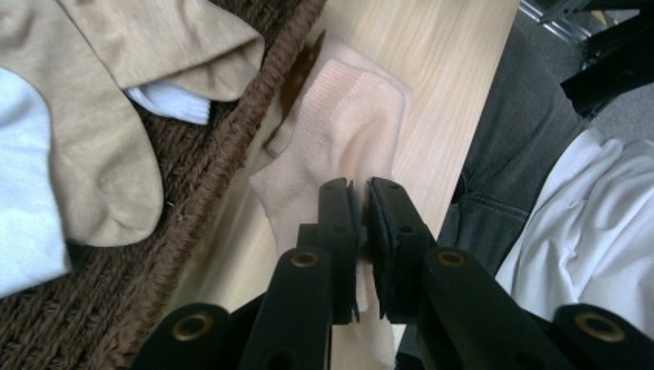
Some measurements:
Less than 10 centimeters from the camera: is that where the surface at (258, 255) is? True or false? False.
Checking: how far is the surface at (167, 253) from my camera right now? 11.5 centimeters.
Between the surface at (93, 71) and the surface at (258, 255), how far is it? 14.8 centimeters.
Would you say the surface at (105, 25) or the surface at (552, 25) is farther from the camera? The surface at (552, 25).
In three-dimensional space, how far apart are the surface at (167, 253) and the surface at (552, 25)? 152.8 centimeters.
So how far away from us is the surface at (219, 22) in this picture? 20.2 centimeters.
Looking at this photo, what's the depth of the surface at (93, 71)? 18.9 centimeters.
